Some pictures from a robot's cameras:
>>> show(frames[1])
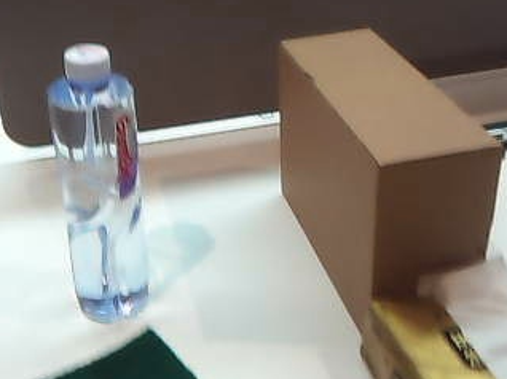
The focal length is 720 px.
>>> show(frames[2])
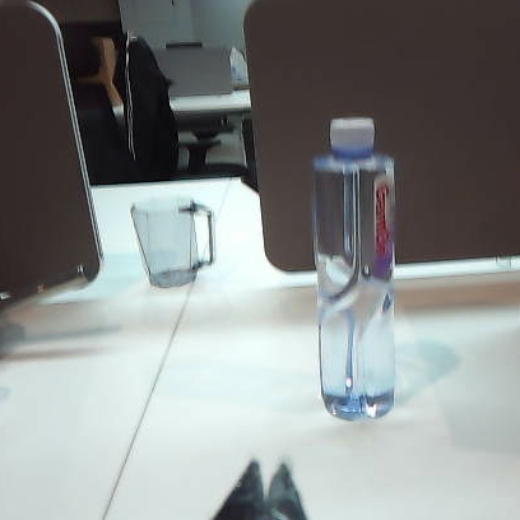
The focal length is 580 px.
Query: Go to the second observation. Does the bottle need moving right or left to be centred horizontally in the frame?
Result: left
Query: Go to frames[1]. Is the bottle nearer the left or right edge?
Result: left
